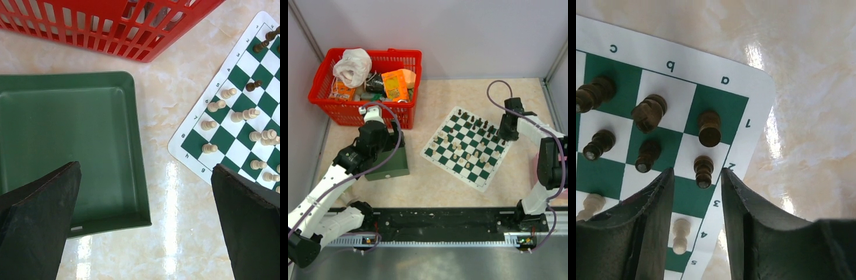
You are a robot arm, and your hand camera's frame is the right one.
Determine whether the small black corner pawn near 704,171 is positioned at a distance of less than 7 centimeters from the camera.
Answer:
No
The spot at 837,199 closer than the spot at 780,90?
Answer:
No
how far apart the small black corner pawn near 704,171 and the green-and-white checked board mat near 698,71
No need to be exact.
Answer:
Approximately 7 centimeters
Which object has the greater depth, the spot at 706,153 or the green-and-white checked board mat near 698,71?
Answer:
The spot at 706,153
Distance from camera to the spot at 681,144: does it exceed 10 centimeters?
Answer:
Yes
